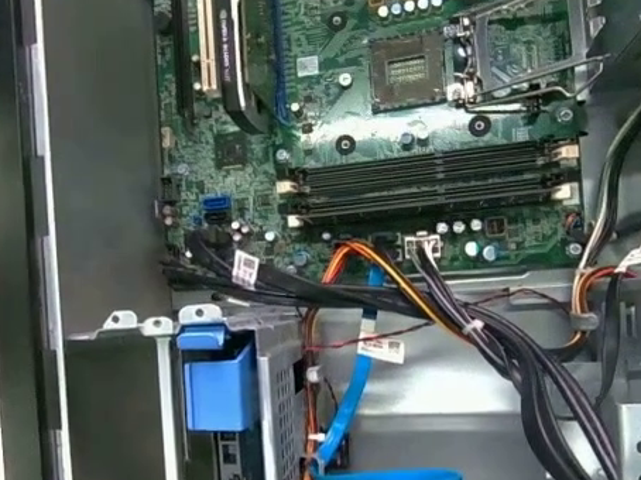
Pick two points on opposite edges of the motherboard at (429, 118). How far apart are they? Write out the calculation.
Physical size ~ 25.2 cm
Endpoints: (160, 118), (583, 118)
Size in pixels = 583 - 160 = 423 px
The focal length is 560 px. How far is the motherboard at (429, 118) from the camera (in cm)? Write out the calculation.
Distance = focal length * physical size / size in pixels = 560 * 25.2 / 423 = 33.4 cm
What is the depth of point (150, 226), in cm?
34.2
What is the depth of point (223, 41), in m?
0.284
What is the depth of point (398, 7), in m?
0.318
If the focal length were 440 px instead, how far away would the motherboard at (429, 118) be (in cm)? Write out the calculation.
Distance = focal length * physical size / size in pixels = 440 * 25.2 / 423 = 26.2 cm
